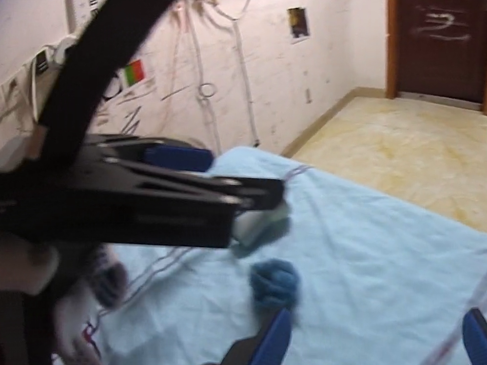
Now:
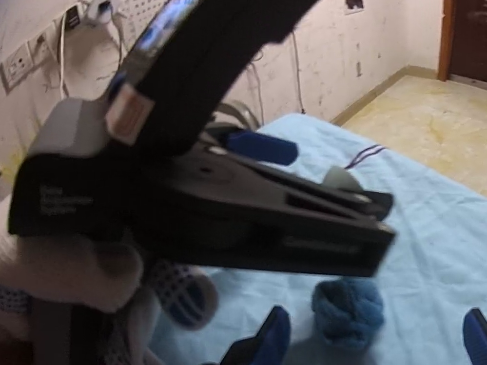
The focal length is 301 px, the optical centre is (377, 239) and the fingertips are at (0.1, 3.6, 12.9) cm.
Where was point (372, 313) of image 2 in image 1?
[286, 280]
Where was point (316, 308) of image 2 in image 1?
[251, 283]
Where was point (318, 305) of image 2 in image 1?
[252, 280]
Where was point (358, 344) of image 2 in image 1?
[277, 302]
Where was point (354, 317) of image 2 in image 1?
[272, 282]
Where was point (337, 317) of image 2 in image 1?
[262, 284]
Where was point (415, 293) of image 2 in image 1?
[326, 270]
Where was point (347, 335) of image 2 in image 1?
[267, 295]
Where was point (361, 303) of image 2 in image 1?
[279, 273]
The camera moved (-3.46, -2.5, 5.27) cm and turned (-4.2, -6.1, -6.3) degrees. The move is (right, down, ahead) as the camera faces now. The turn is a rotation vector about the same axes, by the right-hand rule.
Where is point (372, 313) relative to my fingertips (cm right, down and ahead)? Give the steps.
Match in image 1: (286, 280)
Lens distortion: small
Without the rotation = (286, 280) rotated by (4.2, 6.1, 6.3) degrees = (318, 249)
Shift in y = 249 - 313 = -64 px
Pixels from centre = 249 - 239 = 10 px
Depth = (focal length * move down - pixels from centre * move ahead) / shift = (301 * (-2.5) - 10 * 5.27) / (-64) = (-752.5 - 52.7) / (-64) = -805.2 / (-64) = 12.6 cm
Right of the camera = (x - centre x) * depth / focal length = (372 - 377) * 12.6 / 301 = -0.2 cm
Down from the camera = (y - centre y) * depth / focal length = (313 - 239) * 12.6 / 301 = 3.1 cm
Offset = (right, down, depth) - fingertips = (-0.2, 3.1, 12.6) - (0.1, 3.6, 12.9) = (-0.3, -0.5, -0.3) cm
Between the fingers? yes
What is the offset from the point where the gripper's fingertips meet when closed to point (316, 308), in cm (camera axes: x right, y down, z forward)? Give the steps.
Match in image 1: (251, 283)
Lens distortion: small
Without the rotation = (251, 283) rotated by (4.2, 6.1, 6.3) degrees = (285, 248)
Shift in y = 248 - 308 = -60 px
Pixels from centre = 248 - 239 = 9 px
Depth = (focal length * move down - pixels from centre * move ahead) / shift = (301 * (-2.5) - 9 * 5.27) / (-60) = (-752.5 - 47.43) / (-60) = -799.93 / (-60) = 13.3 cm
Right of the camera = (x - centre x) * depth / focal length = (316 - 377) * 13.3 / 301 = -2.7 cm
Down from the camera = (y - centre y) * depth / focal length = (308 - 239) * 13.3 / 301 = 3.0 cm
Offset = (right, down, depth) - fingertips = (-2.7, 3.0, 13.3) - (0.1, 3.6, 12.9) = (-2.8, -0.6, 0.4) cm
Between the fingers? maybe
